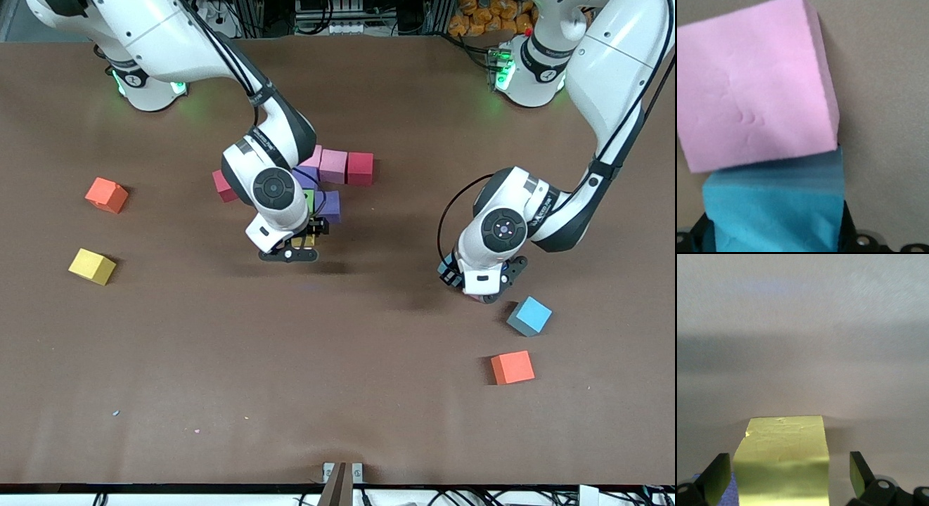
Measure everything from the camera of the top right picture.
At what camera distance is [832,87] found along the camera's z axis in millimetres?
153

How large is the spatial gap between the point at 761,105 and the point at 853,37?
0.247ft

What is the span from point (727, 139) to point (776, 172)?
29mm

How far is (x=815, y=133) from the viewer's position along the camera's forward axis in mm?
111

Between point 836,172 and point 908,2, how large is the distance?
0.095 m

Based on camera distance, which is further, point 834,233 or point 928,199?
point 928,199

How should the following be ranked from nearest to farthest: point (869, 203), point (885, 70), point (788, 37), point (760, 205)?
point (788, 37) < point (760, 205) < point (885, 70) < point (869, 203)

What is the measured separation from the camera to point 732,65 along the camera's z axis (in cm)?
10.7

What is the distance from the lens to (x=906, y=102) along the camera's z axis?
0.163 meters

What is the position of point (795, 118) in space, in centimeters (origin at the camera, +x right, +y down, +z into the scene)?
(-0.3, -0.3, 11.0)

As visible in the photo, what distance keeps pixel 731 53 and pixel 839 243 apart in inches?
3.55

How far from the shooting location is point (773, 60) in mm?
105

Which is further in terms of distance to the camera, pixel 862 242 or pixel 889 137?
pixel 889 137

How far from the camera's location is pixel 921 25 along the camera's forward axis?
0.494ft

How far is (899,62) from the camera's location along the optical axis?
157 millimetres

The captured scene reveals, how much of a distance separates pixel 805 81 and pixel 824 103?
0.011m

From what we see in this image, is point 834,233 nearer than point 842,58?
Yes

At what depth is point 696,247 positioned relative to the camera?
0.119m

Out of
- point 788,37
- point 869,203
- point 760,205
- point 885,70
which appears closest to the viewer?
point 788,37

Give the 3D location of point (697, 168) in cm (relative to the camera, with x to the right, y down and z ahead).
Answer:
(-4.4, 1.8, 12.1)

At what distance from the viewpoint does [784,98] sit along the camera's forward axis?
4.27 inches

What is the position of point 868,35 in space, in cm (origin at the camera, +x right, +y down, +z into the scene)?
(3.5, -4.9, 15.5)

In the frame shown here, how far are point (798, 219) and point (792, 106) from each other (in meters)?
0.049
